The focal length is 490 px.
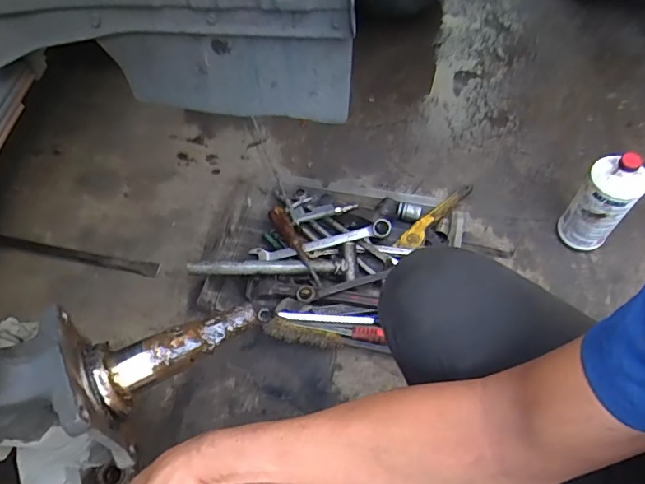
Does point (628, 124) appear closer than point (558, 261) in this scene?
No

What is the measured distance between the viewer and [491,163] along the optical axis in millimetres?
1044

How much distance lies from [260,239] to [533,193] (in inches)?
22.30

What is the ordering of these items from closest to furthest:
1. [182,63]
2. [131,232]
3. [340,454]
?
[340,454]
[182,63]
[131,232]

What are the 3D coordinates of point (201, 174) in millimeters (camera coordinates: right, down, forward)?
(-263, -145, 1056)

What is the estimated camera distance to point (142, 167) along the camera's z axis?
3.633 ft

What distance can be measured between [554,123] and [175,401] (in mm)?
963

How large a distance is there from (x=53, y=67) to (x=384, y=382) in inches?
38.82

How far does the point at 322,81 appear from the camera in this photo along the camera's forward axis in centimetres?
65.7

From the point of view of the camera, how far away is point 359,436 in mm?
382

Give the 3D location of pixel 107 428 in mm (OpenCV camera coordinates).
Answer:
(-178, 154, 403)

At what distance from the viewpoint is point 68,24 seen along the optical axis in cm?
59.5

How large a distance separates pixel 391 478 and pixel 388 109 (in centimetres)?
88.7

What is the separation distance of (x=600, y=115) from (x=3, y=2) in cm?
110.9

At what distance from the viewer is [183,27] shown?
24.16 inches

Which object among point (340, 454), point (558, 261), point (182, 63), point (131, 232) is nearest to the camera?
point (340, 454)

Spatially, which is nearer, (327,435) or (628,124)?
(327,435)

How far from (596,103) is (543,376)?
99.7 centimetres

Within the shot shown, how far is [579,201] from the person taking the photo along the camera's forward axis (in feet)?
2.741

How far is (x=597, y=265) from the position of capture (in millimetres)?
908

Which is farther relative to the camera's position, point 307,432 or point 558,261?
point 558,261

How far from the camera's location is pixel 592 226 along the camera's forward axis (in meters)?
0.842

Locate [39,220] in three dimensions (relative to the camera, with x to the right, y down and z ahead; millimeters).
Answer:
(-594, -46, 1023)
